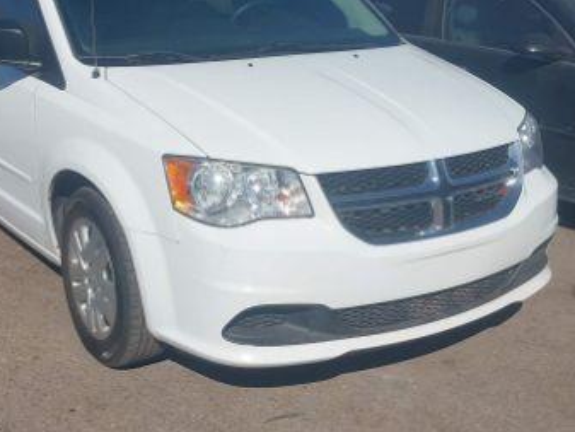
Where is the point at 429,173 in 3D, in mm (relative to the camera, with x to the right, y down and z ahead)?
(530, -160, 3500)

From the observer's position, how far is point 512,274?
390cm

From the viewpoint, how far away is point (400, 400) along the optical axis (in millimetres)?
3721

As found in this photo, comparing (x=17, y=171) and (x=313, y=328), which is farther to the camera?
(x=17, y=171)

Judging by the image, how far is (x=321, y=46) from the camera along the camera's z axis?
14.6 feet

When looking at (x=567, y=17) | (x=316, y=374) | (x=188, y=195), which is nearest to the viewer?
(x=188, y=195)

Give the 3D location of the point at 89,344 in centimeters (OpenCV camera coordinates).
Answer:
(-86, 55, 394)

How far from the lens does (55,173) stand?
391cm

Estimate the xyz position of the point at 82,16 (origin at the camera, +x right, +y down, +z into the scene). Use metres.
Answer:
(-0.91, -0.88, 4.04)

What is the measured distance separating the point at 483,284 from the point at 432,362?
0.49 m

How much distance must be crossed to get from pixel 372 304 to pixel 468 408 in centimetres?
65

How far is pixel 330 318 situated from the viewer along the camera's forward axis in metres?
3.36

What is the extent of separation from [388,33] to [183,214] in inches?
82.3

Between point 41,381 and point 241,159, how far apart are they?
135cm

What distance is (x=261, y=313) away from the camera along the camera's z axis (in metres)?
3.30

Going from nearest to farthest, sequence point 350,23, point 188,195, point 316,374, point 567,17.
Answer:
1. point 188,195
2. point 316,374
3. point 350,23
4. point 567,17

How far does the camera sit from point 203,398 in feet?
12.2

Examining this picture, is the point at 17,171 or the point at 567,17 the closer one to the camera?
the point at 17,171

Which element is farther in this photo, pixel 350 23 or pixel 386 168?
pixel 350 23

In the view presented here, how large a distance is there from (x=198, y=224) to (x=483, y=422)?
135 cm

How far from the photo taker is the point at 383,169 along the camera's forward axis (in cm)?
341

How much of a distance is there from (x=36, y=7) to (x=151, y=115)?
1.07 m

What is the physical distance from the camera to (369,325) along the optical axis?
345 centimetres
